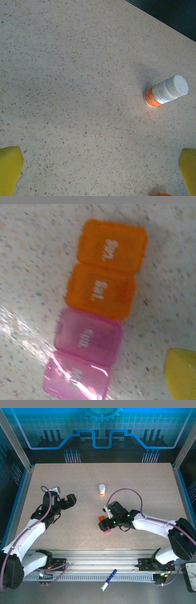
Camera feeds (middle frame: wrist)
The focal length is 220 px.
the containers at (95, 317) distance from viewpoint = 0.135 meters
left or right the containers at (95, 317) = Right
